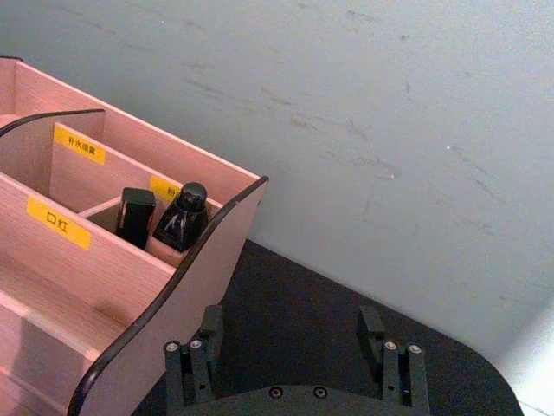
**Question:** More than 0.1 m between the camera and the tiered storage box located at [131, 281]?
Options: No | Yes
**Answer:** Yes

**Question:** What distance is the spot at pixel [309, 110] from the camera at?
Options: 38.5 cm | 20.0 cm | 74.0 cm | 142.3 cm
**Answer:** 38.5 cm

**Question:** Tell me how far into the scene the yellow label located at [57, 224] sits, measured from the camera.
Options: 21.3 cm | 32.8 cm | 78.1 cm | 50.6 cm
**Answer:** 21.3 cm

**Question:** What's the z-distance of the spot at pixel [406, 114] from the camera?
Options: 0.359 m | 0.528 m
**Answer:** 0.359 m

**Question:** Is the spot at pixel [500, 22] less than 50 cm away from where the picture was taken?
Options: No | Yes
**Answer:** Yes

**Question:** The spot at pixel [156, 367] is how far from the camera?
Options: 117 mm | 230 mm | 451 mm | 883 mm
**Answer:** 230 mm

